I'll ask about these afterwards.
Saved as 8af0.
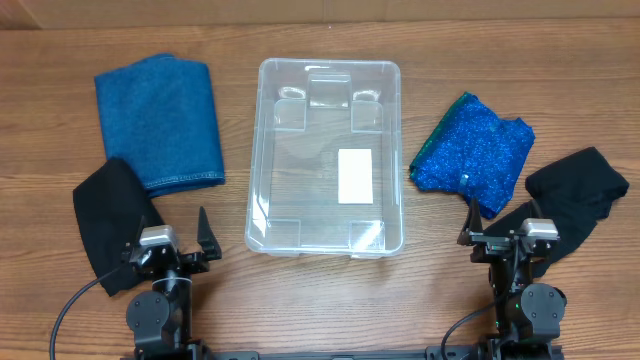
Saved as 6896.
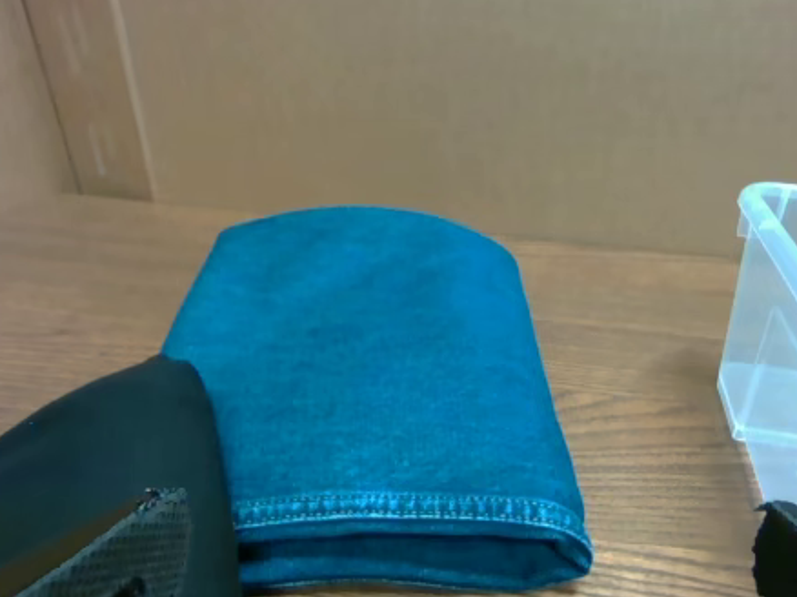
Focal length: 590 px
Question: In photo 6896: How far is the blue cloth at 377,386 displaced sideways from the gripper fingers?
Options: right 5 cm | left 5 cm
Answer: left 5 cm

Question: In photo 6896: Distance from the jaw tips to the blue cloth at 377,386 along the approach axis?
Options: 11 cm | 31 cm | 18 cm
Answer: 18 cm

